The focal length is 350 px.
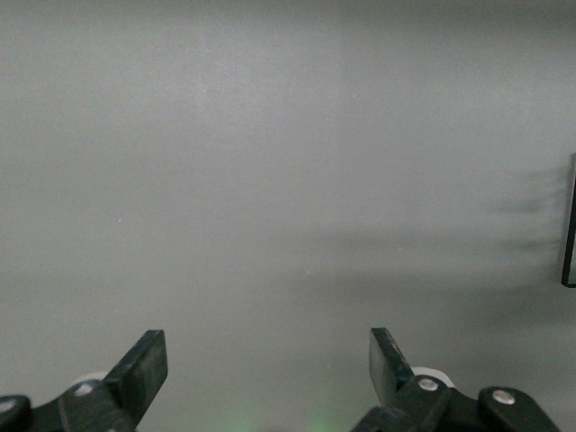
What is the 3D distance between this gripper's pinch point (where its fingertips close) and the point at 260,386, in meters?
0.538

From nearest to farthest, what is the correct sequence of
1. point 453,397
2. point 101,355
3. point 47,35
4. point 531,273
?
point 453,397, point 47,35, point 531,273, point 101,355

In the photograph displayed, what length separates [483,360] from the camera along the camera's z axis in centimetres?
62.2

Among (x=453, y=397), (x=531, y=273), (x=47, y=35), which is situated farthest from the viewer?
(x=531, y=273)

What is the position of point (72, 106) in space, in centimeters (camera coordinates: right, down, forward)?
(-34.0, -17.6, 53.8)

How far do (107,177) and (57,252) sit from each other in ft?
0.535

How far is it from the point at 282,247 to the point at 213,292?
0.144 meters

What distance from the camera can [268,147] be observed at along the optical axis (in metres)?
0.547

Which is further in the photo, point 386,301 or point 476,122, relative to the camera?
point 386,301

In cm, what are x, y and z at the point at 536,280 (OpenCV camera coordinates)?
(41.9, 10.3, 58.9)

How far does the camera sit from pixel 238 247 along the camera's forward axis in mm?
583

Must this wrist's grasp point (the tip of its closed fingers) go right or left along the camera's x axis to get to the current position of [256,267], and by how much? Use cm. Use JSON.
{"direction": "left", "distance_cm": 4.8}

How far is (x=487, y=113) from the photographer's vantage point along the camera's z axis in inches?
20.95

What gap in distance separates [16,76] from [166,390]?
1.907 feet

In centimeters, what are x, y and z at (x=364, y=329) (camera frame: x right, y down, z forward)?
(12.9, 19.3, 61.2)

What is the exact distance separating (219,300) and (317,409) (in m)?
0.281

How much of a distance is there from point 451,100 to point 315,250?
1.033 feet

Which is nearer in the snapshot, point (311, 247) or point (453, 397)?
point (453, 397)

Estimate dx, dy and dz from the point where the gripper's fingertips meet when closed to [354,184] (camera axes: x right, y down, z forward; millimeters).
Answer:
(112, -118, 394)

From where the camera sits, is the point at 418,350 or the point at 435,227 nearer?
the point at 435,227

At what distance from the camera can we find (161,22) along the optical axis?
51.1 centimetres

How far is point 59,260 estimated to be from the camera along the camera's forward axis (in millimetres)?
593

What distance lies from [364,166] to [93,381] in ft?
1.622

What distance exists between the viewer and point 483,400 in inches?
3.77

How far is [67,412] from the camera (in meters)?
0.096

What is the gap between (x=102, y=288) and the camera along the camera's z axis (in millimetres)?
603

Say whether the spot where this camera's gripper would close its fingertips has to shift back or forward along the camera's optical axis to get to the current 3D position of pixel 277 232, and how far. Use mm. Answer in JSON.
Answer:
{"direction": "forward", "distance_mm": 413}
